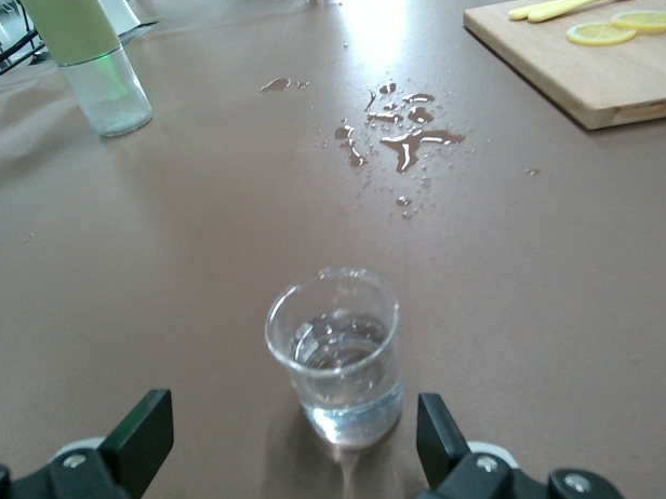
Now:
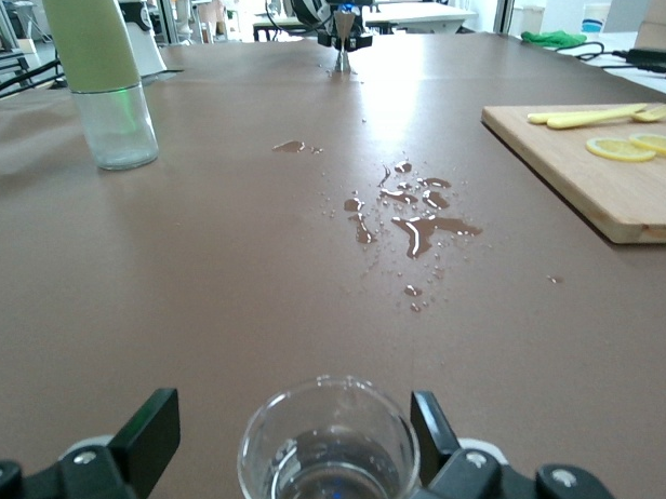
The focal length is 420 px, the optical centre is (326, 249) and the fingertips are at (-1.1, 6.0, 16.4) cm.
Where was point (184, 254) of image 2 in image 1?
[196, 202]
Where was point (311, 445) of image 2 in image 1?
[323, 328]
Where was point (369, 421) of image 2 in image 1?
[364, 302]
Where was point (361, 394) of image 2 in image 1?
[355, 281]
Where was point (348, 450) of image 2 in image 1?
[351, 328]
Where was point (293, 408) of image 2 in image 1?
[303, 298]
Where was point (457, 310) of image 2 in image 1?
[444, 212]
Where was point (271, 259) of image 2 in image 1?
[274, 194]
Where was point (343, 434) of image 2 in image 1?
[348, 317]
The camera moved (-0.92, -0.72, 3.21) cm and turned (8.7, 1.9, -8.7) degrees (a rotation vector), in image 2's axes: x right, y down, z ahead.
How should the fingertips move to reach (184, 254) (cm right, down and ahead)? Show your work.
Match in image 1: (196, 202)
Lens distortion: small
Without the rotation = (196, 202) rotated by (-8.7, -1.9, 8.7) degrees = (186, 245)
Disparity in y = 245 - 254 = -9 px, too small to triangulate
Depth ~ 31.0 cm
Right of the camera = (x - centre x) * depth / focal length = (184 - 326) * 31.0 / 420 = -10.5 cm
Down from the camera = (y - centre y) * depth / focal length = (254 - 249) * 31.0 / 420 = 0.4 cm
Offset = (right, down, depth) - fingertips = (-10.5, 0.4, 31.0) - (-1.1, 6.0, 16.4) = (-9.4, -5.6, 14.6) cm
Between the fingers? no
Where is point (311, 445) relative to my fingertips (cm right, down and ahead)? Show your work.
Match in image 1: (323, 328)
Lens distortion: small
Without the rotation = (323, 328) rotated by (-8.7, -1.9, 8.7) degrees = (291, 394)
Disparity in y = 394 - 445 = -51 px
Pixels from centre = 394 - 249 = 145 px
Depth = (focal length * move down - pixels from centre * move ahead) / disparity = (420 * (-0.72) - 145 * 3.21) / (-51) = (-302.4 - 465.45) / (-51) = -767.85 / (-51) = 15.1 cm
Right of the camera = (x - centre x) * depth / focal length = (311 - 326) * 15.1 / 420 = -0.5 cm
Down from the camera = (y - centre y) * depth / focal length = (445 - 249) * 15.1 / 420 = 7.0 cm
Offset = (right, down, depth) - fingertips = (-0.5, 7.0, 15.1) - (-1.1, 6.0, 16.4) = (0.6, 1.0, -1.3) cm
Between the fingers? yes
